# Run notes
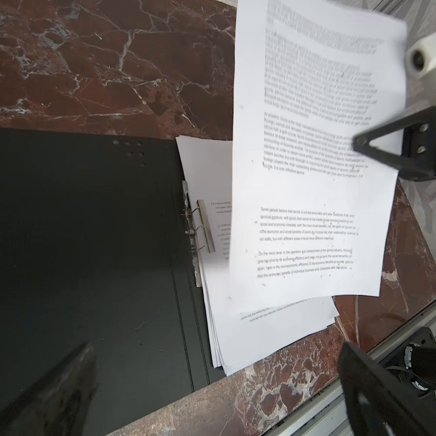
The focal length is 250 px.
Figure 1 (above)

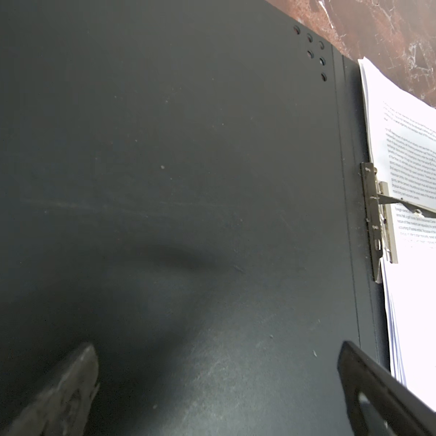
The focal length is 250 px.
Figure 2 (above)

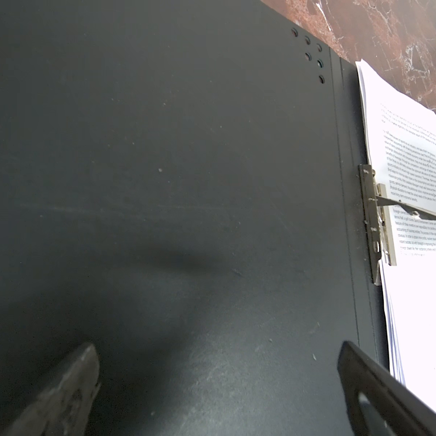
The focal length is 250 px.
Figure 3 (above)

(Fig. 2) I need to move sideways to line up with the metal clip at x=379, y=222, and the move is 0.141 m right.
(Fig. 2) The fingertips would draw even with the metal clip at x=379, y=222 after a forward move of 0.121 m.
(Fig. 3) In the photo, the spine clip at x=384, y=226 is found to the right of the gripper.
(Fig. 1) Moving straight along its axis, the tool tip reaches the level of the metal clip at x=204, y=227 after 0.217 m.
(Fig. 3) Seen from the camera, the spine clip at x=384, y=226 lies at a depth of 0.215 m.
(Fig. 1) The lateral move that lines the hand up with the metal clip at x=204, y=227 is 0.012 m left.
